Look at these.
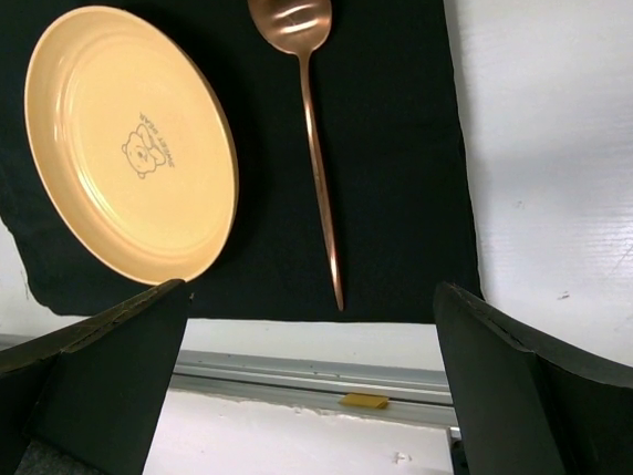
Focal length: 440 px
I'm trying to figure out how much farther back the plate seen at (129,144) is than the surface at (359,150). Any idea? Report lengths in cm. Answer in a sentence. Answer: Along the viewing axis, the plate seen at (129,144) lies beyond the surface at (359,150) by 7.4 cm.
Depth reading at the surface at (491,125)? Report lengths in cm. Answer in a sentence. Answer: The distance between the camera and the surface at (491,125) comes out to 22.9 cm.
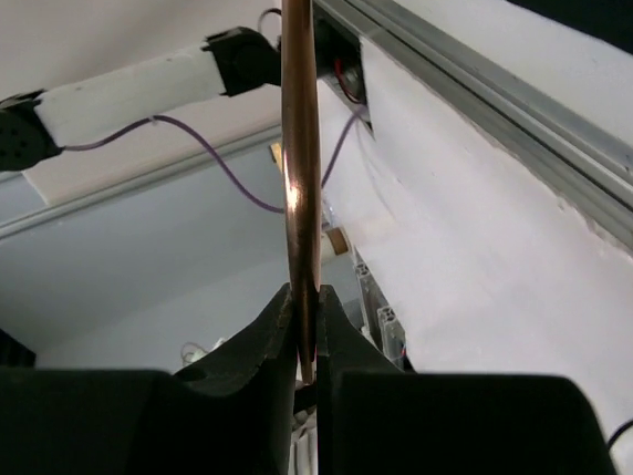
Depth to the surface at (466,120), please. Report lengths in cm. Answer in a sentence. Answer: The distance between the lens and the surface at (466,120) is 30.5 cm.
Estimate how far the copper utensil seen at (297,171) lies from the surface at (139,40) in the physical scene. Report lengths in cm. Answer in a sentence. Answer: The direct distance between the surface at (139,40) and the copper utensil seen at (297,171) works out to 74.9 cm.
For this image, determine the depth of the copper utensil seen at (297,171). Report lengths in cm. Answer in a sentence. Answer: The copper utensil seen at (297,171) sits 11.1 cm from the camera.
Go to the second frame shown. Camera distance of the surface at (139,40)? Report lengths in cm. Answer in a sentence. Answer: The surface at (139,40) appears at a camera distance of 72.6 cm.
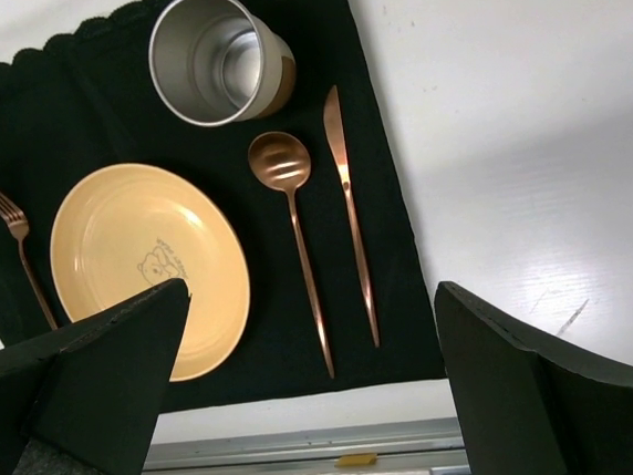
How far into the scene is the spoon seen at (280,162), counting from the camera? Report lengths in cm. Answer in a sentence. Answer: The depth of the spoon seen at (280,162) is 33.7 cm.
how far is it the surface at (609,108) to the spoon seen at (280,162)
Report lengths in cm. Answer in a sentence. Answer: The Euclidean distance from the surface at (609,108) to the spoon seen at (280,162) measures 23.4 cm.
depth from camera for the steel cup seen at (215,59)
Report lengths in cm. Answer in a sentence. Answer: The camera sees the steel cup seen at (215,59) at a depth of 32.6 cm.
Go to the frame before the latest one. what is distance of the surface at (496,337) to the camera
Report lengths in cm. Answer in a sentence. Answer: The range from the camera to the surface at (496,337) is 39.8 cm.
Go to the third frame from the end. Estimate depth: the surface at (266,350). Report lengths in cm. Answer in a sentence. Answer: The distance between the camera and the surface at (266,350) comes out to 37.2 cm.
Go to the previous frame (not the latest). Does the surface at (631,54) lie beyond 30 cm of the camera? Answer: nope
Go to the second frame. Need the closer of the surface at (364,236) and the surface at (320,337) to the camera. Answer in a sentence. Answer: Comparing the surface at (364,236) and the surface at (320,337), the smaller distance from the camera belongs to the surface at (320,337).
